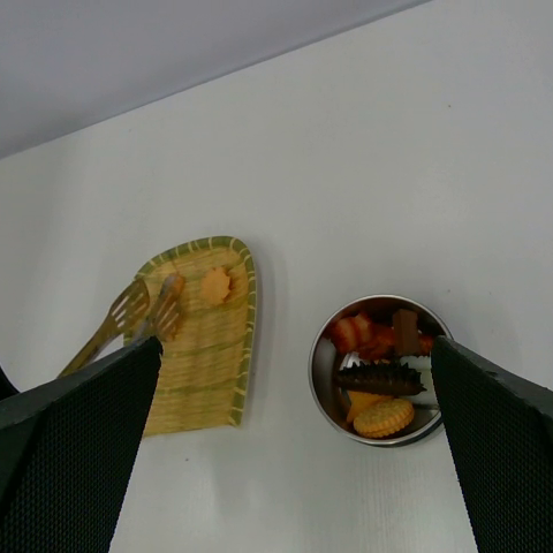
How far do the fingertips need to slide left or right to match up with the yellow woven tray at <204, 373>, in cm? 9.7 centimetres to the left.
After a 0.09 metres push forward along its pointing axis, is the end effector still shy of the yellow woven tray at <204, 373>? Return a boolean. true
